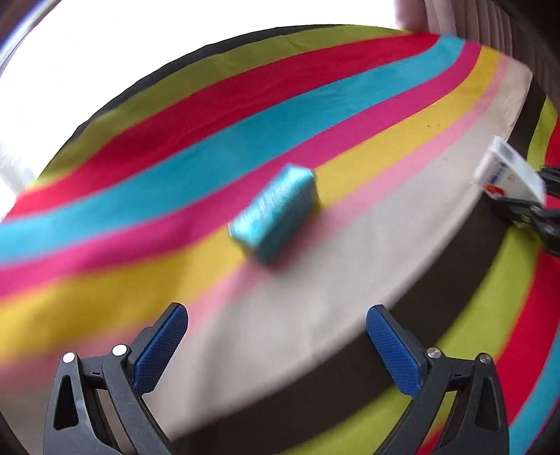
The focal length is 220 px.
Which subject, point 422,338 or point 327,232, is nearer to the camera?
point 422,338

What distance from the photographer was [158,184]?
185mm

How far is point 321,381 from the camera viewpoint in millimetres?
97

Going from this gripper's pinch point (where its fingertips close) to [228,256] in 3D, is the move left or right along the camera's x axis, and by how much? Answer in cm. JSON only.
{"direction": "left", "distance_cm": 3.7}

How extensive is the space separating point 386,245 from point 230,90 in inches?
9.37

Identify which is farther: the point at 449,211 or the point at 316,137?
the point at 316,137

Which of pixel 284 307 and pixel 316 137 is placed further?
pixel 316 137

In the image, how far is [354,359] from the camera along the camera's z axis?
9.9 centimetres

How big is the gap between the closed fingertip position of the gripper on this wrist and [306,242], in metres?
0.04

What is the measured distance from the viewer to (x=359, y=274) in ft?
0.42

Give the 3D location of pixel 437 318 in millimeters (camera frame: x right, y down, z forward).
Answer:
(94, 47, 95)

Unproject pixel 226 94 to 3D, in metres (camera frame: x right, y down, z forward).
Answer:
(-0.060, -0.173, 0.211)

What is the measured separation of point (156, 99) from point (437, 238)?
0.31m

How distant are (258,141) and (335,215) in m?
0.12

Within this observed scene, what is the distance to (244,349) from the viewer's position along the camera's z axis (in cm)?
11.7

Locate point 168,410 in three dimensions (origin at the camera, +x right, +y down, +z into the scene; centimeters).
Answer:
(-7.2, 11.4, 9.6)

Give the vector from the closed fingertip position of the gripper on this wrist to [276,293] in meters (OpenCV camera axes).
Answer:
(0.000, 0.000, 0.003)

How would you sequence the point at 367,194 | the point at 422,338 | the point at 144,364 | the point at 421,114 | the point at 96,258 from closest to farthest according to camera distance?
the point at 144,364 → the point at 422,338 → the point at 96,258 → the point at 367,194 → the point at 421,114

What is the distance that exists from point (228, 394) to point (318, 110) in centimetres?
28.6

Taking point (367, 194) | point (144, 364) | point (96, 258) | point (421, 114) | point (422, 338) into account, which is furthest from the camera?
point (421, 114)

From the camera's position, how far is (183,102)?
0.653 ft

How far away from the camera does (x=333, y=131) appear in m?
0.21

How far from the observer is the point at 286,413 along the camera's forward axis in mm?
90

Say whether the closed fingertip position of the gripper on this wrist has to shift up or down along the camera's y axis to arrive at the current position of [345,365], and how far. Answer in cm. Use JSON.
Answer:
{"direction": "down", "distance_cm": 3.4}

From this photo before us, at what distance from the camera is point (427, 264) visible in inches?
4.53

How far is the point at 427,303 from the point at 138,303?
186mm

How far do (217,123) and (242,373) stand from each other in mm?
242
